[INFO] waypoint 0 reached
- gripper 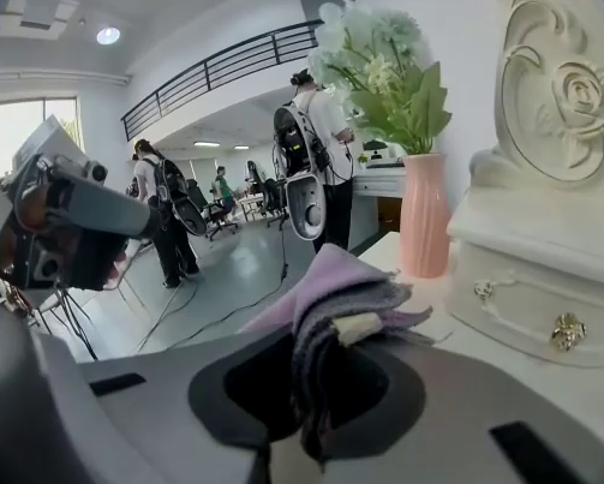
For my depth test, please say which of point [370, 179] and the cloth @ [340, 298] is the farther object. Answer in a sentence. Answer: Measured from the camera, the farther of point [370, 179] and the cloth @ [340, 298] is point [370, 179].
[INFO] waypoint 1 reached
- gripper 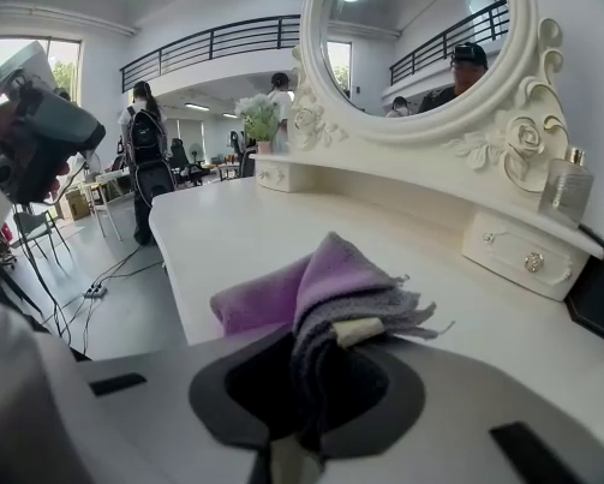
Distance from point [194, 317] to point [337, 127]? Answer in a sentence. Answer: The segment joining point [337, 127] and point [194, 317] has a length of 47 cm.
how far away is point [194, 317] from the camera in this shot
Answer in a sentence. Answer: Point [194, 317] appears at a camera distance of 14 cm.
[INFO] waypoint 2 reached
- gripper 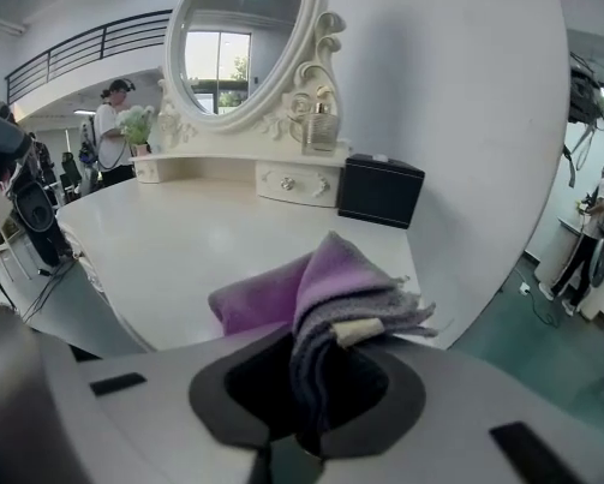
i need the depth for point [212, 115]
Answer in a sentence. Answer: Looking through the camera, point [212, 115] is about 42 cm away.
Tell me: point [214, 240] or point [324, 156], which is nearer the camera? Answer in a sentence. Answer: Looking at point [214, 240] and point [324, 156], the camera sits closer to point [214, 240].
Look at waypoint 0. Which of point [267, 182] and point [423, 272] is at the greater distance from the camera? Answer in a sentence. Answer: Out of point [267, 182] and point [423, 272], the one further from the camera is point [267, 182].
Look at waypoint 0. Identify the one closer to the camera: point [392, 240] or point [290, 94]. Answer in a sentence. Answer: Of point [392, 240] and point [290, 94], the camera is closer to point [392, 240].
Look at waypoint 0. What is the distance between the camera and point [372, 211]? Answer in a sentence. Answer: The camera is separated from point [372, 211] by 194 cm.
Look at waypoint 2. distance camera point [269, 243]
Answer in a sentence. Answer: The camera is separated from point [269, 243] by 23 cm.
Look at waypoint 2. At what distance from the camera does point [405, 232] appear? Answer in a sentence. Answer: The camera depth at point [405, 232] is 27 cm.
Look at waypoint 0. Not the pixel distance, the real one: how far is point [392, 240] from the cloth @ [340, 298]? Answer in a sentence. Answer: Going straight from point [392, 240] to the cloth @ [340, 298] covers 23 cm.
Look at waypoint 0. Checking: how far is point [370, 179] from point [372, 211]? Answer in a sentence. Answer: A straight line from point [370, 179] to point [372, 211] would be 77 cm long.
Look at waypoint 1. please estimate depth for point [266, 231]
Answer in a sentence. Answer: The camera sees point [266, 231] at a depth of 27 cm.
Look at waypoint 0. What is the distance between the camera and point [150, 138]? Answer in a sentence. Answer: Along the camera's viewing axis, point [150, 138] is 339 cm out.
